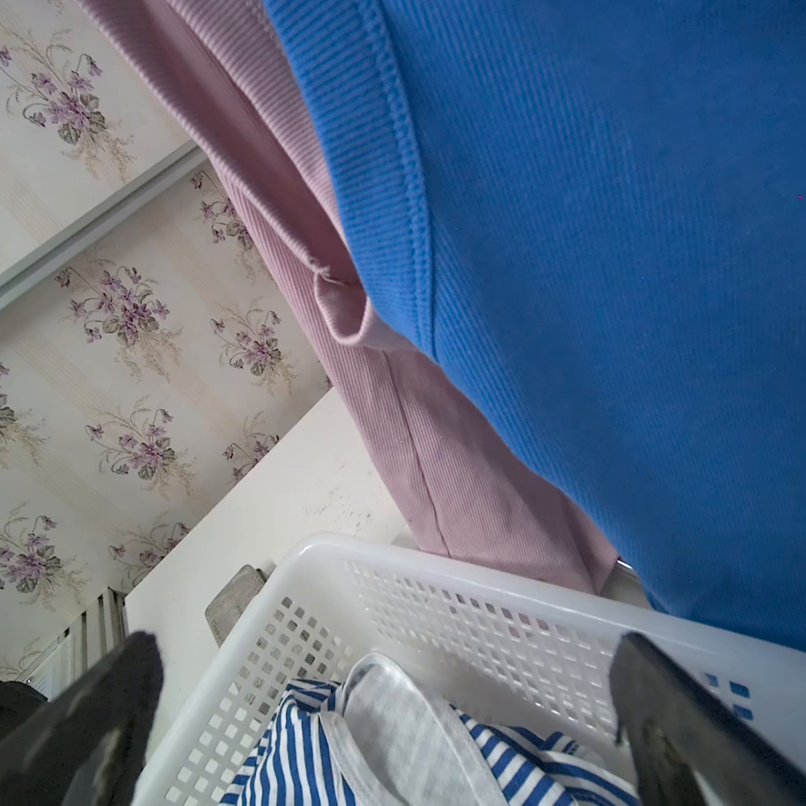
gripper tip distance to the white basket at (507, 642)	21 centimetres.
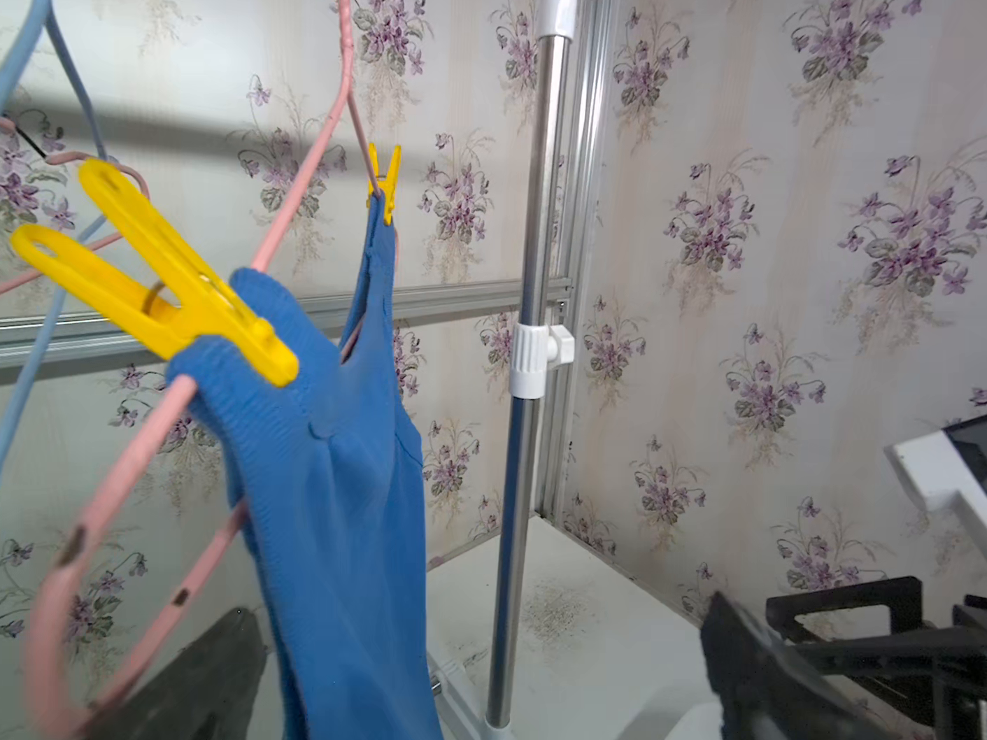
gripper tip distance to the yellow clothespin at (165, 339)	9 centimetres.
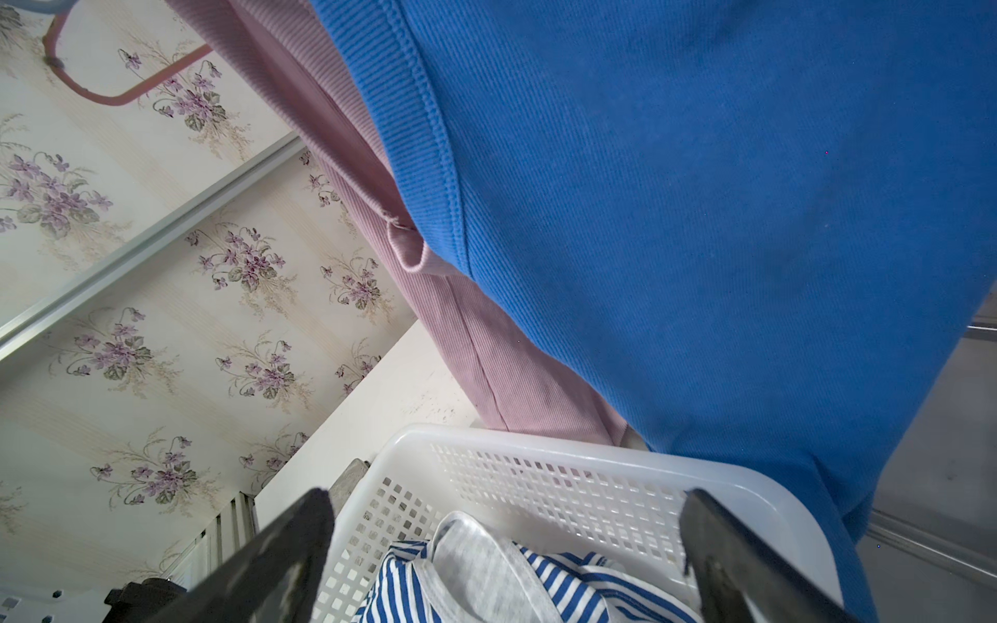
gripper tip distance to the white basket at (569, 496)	21 centimetres.
